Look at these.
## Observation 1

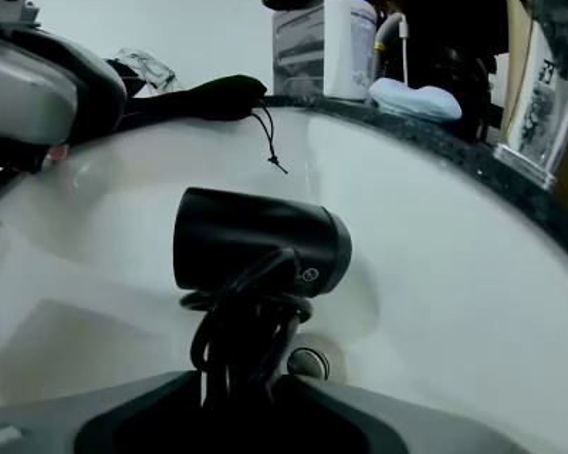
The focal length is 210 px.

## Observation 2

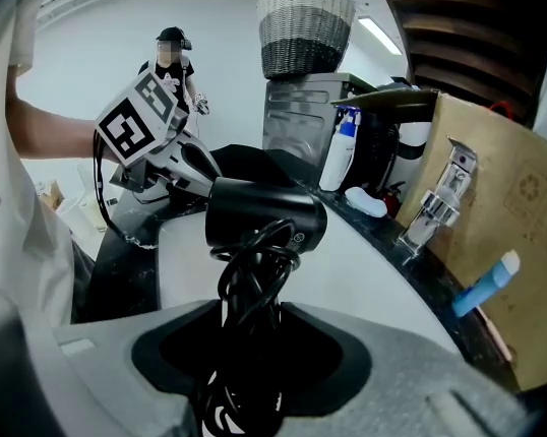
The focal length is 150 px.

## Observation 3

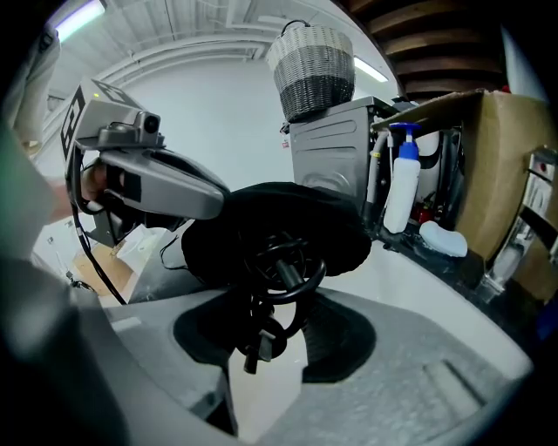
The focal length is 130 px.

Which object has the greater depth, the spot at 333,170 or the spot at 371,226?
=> the spot at 333,170
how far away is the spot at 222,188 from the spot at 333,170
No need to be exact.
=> 0.54 meters
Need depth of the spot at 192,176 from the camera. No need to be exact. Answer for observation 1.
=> 0.22 meters
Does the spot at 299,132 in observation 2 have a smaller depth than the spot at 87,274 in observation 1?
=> no
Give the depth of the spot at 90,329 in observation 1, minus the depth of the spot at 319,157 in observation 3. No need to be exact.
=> -0.42 meters
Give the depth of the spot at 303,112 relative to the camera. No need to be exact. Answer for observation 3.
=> 0.47 meters
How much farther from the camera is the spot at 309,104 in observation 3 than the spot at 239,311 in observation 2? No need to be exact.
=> 0.34 meters
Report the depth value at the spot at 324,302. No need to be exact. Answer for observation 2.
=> 0.17 meters
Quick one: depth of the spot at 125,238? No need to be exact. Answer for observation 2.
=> 0.16 meters
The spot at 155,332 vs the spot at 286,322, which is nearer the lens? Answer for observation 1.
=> the spot at 286,322
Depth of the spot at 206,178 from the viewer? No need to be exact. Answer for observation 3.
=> 0.10 meters
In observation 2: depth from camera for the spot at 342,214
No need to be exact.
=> 0.28 meters
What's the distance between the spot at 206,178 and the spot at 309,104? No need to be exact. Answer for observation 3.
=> 0.58 meters
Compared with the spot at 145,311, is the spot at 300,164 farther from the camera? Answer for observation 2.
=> yes
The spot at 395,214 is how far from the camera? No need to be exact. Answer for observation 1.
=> 0.17 meters
